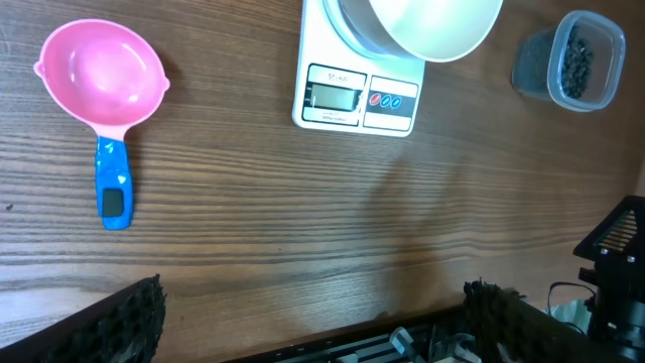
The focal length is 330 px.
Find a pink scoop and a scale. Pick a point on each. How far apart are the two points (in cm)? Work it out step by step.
Pink scoop: pixel (99, 69), depth: about 24.4 cm
Scale: pixel (357, 82), depth: about 33.6 cm
Offset in the image plane: about 20.5 cm
Depth offset = 33.6 - 24.4 = 9.2 cm
Straight-line distance = sqrt(offset in the image plane^2 + depth offset^2) = sqrt(20.5^2 + 9.2^2) = 22.5 cm
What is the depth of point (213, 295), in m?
0.33
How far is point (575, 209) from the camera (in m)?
0.64
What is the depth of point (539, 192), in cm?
57.3
